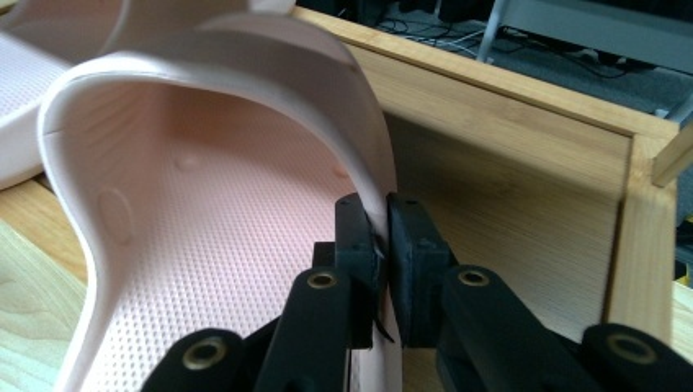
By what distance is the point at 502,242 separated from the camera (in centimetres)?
15.2

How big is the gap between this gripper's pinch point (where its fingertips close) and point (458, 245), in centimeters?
5.7

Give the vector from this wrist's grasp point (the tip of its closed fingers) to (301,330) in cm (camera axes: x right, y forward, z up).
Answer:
(-1.6, -5.8, -1.4)

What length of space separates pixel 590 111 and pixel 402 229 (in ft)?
0.575

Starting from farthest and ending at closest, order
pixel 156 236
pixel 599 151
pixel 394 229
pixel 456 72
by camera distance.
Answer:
pixel 456 72, pixel 599 151, pixel 156 236, pixel 394 229

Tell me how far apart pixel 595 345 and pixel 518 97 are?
0.178 m

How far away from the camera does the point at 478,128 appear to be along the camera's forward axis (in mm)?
191

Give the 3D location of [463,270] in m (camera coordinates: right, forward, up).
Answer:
(0.023, 0.068, -0.014)

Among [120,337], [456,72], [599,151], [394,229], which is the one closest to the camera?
[394,229]

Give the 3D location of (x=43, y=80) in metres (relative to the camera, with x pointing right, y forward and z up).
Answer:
(-0.157, 0.183, 0.060)

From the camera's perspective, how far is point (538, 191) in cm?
16.7

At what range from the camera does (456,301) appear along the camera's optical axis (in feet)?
0.200

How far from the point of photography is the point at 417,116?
198 millimetres

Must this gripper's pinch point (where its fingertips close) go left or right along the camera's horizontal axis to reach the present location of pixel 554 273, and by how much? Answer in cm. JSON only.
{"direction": "right", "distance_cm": 7.7}

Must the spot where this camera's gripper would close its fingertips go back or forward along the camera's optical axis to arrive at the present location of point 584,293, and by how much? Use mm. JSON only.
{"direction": "forward", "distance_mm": 27}

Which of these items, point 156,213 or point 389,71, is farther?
point 389,71

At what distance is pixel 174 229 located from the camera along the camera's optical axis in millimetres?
138

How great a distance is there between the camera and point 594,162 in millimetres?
177

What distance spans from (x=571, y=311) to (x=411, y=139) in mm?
105

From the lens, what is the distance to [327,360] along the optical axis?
0.049 metres

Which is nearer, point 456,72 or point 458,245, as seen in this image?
point 458,245

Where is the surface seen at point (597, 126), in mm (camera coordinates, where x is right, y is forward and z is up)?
(137, 192, 38)

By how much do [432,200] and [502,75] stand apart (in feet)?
0.331

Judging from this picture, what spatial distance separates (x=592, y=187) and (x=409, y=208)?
0.428 ft

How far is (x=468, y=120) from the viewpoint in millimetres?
196

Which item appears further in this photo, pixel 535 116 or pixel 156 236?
pixel 535 116

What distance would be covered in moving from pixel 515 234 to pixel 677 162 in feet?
0.283
